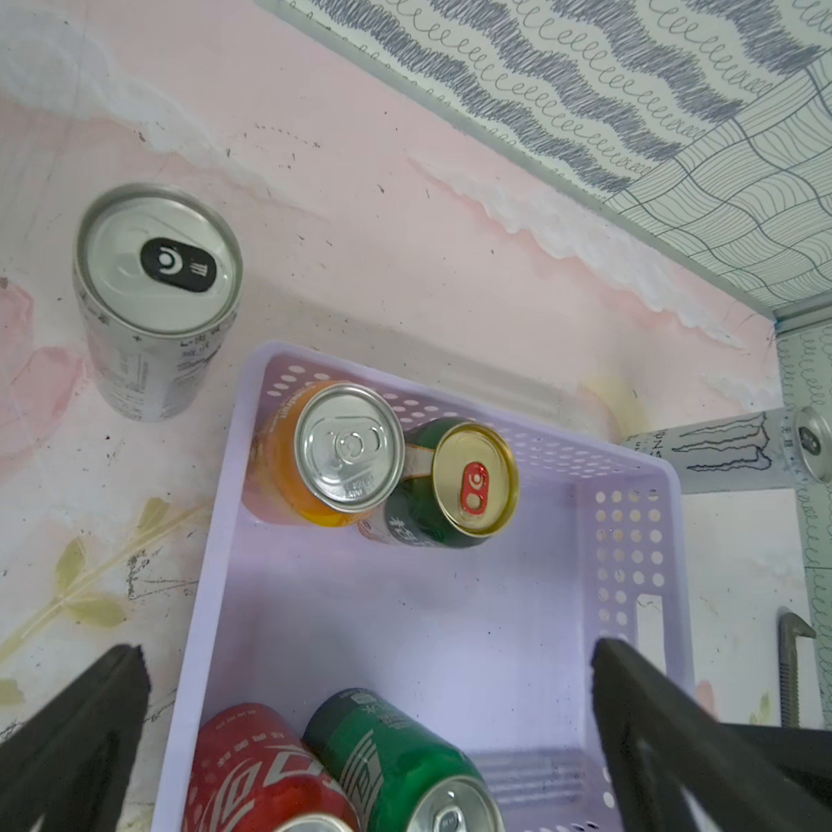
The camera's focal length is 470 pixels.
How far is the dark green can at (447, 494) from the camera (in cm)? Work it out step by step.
True size ≈ 6.8 cm
Edges: (421, 545), (485, 425)
Size in the image = √((485 - 421)² + (545 - 425)²) = 136 px
Depth = focal length × true size / size in the image = 470 × 6.8 / 136 = 23.5 cm
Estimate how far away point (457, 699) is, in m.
0.333
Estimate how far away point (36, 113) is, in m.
0.290
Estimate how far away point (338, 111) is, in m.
0.398
